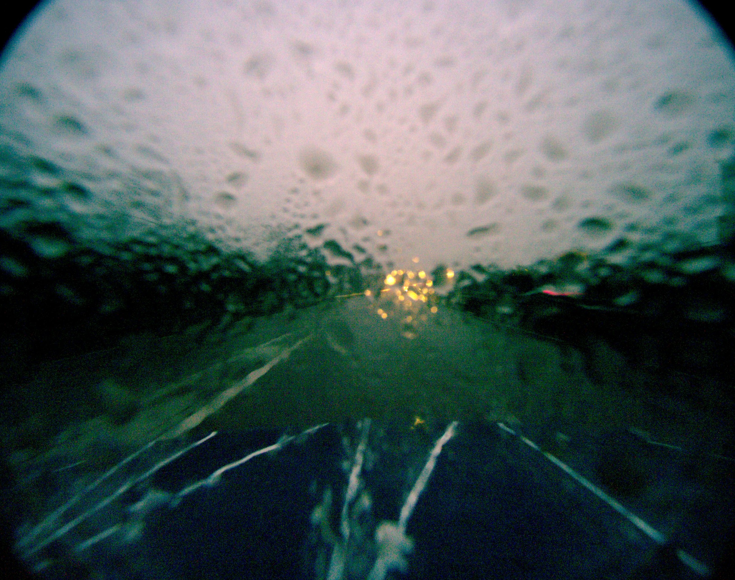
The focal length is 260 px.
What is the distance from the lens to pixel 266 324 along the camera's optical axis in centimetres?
1312

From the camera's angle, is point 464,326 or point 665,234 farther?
point 665,234

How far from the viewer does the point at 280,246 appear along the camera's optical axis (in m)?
57.9

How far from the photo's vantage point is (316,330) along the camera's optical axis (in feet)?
35.5

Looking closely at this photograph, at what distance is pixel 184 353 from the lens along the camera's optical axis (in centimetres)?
734

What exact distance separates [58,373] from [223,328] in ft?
21.7

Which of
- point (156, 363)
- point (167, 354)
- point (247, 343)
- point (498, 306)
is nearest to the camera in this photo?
point (156, 363)

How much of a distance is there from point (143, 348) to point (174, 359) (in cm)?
275

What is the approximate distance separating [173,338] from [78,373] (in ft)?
14.6

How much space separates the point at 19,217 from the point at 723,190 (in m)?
103

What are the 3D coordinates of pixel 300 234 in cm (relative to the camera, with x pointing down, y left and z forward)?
(-1292, 1521, 5752)

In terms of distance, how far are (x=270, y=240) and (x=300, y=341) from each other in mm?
53997

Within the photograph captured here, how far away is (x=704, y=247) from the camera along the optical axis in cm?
2053

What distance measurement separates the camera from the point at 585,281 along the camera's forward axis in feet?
106

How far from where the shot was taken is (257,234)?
187ft

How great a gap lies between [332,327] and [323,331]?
2.76 feet

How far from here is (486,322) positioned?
1214 centimetres

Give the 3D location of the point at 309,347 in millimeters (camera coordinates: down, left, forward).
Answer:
(1603, 1770, 7640)

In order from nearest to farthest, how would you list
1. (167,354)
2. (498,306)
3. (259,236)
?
1. (167,354)
2. (498,306)
3. (259,236)

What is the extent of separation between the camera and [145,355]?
289 inches

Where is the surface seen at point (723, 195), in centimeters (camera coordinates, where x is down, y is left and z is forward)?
(-1847, -6720, 4892)

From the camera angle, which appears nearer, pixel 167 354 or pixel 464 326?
pixel 167 354
